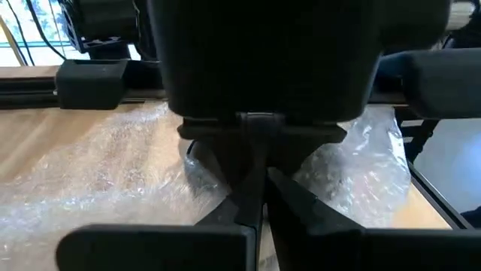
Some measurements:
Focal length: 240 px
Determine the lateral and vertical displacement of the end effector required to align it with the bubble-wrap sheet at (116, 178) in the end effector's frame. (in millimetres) Left 142 mm and down 69 mm
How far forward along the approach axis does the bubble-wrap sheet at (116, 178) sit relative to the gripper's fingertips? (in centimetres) 12.6 cm
